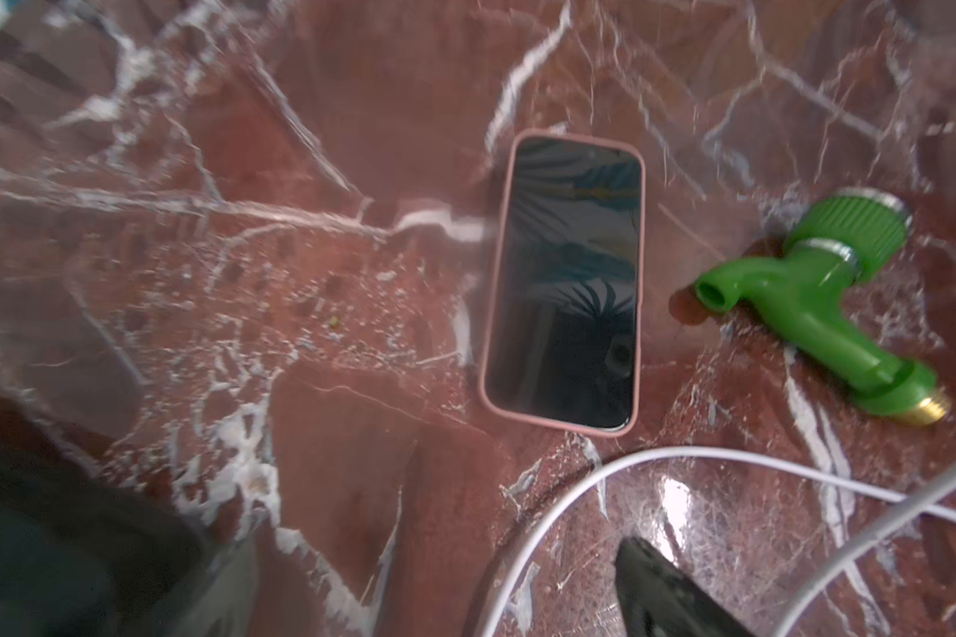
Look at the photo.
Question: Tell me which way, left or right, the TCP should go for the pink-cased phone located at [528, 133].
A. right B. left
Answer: A

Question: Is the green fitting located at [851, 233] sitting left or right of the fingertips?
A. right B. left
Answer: A

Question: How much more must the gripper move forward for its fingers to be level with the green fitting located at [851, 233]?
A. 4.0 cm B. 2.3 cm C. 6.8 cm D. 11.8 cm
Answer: D

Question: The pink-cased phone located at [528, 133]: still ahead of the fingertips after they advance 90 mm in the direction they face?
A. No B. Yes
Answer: B

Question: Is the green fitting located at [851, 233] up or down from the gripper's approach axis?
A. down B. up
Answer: B

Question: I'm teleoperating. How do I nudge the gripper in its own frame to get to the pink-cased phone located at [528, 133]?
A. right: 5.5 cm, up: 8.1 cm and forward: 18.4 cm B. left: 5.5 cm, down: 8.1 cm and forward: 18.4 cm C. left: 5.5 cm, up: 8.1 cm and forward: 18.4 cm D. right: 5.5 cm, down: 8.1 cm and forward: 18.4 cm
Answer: A

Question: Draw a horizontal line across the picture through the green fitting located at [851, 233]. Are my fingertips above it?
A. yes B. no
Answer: B

